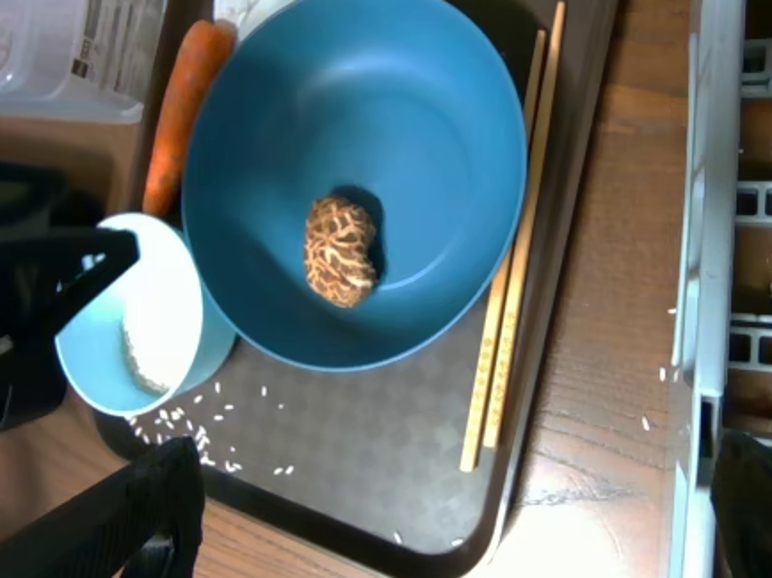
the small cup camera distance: 367 millimeters
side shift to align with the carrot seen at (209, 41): Left by 163 millimeters
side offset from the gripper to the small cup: Left by 194 millimeters
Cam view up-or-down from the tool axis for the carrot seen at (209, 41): Up
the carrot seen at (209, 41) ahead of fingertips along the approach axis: 318 millimeters
